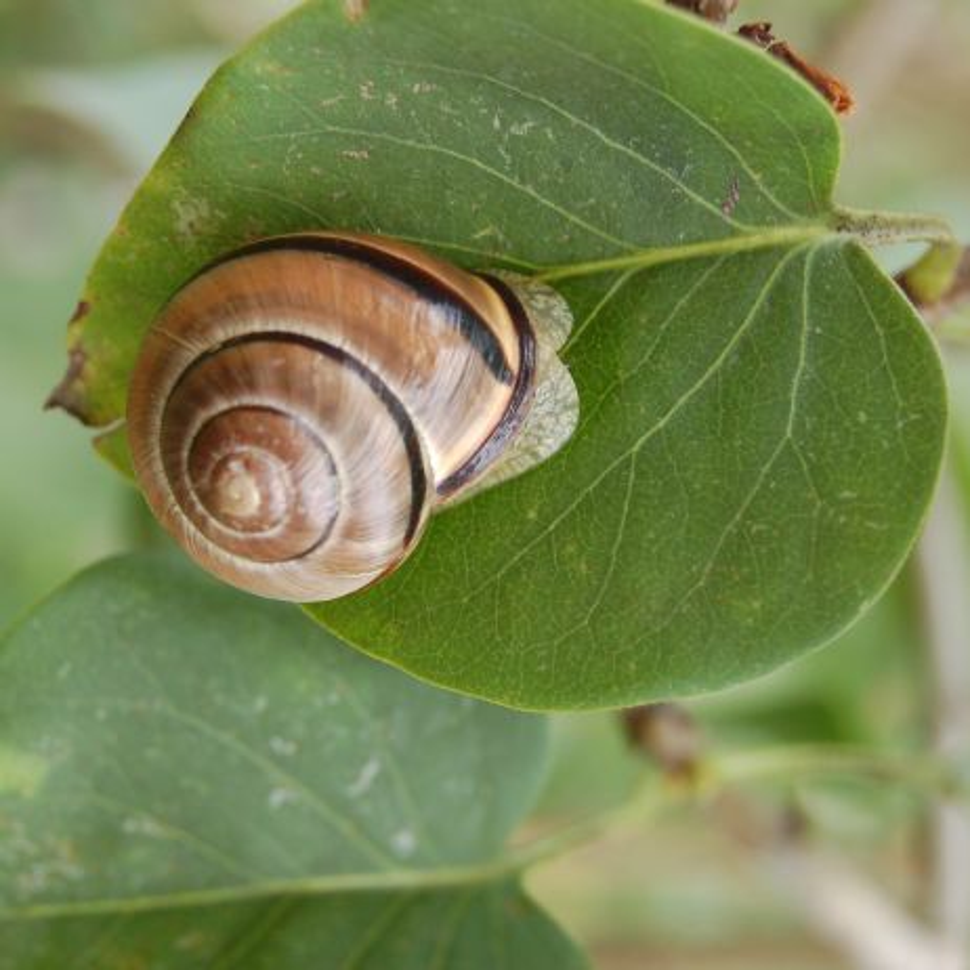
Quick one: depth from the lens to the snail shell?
Measured from the camera, the snail shell is 11.2 centimeters away.
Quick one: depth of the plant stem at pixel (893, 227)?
Measured from the camera, the plant stem at pixel (893, 227) is 11.2 centimeters away.
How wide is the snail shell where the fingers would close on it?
For the snail shell, the width is 1.8 centimeters.
